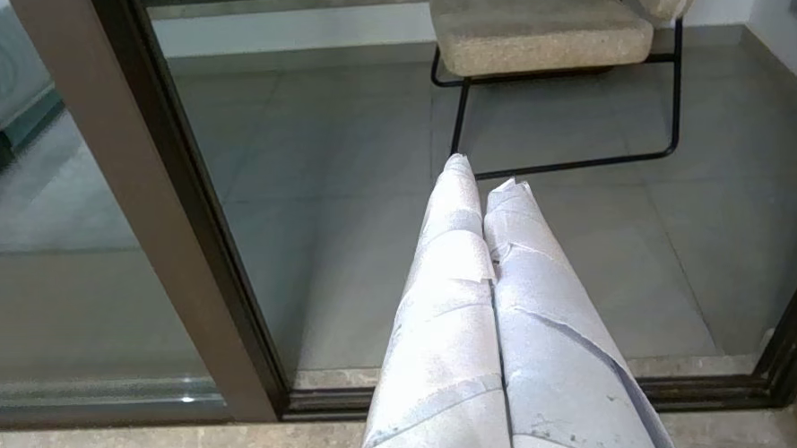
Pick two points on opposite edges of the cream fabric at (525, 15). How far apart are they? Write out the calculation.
Real size ≈ 52.2 cm
Opposite edges: (432, 23), (627, 7)
Size in the image = √((627 - 432)² + (23 - 7)²) = 196 px
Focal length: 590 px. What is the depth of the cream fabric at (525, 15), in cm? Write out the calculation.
Depth = focal length × real size / size in the image = 590 × 52.2 / 196 = 157.1 cm
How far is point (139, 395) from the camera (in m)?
1.103
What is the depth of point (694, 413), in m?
1.093
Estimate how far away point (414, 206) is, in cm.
160.4
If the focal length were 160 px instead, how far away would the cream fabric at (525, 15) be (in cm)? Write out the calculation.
Depth = focal length × real size / size in the image = 160 × 52.2 / 196 = 42.6 cm
